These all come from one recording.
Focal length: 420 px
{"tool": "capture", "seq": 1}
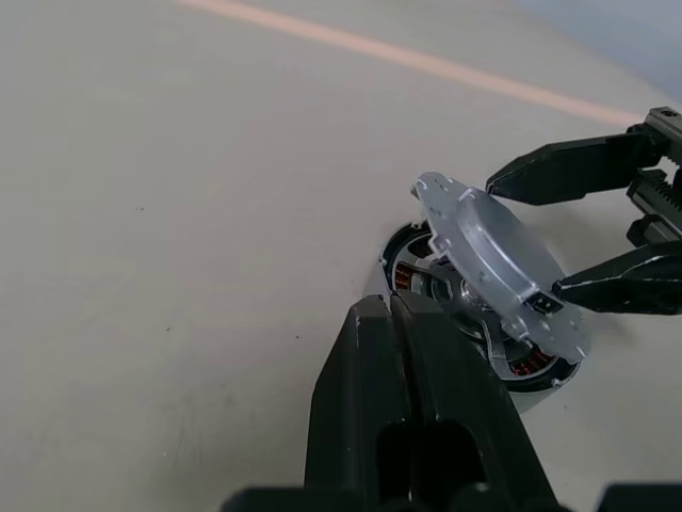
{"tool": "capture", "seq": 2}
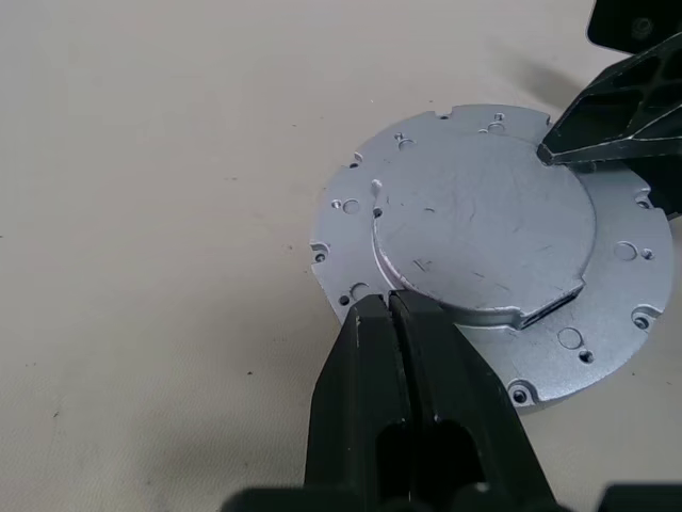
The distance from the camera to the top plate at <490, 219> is 11 cm.
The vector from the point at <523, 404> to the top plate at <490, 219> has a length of 5 cm.
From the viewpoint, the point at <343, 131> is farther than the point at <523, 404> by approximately 8 cm.
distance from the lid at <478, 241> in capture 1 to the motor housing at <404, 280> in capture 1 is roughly 3 cm
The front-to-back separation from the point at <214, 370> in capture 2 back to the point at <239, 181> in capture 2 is 4 cm.
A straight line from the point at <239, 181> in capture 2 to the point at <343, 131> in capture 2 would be 5 cm long.
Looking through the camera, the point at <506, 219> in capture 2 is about 11 cm away.
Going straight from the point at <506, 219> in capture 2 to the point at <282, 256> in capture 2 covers 7 cm.
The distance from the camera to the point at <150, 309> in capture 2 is 12 cm.
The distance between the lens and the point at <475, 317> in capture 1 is 15 cm.
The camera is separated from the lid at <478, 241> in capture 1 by 14 cm.
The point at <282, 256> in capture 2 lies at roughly 14 cm from the camera.
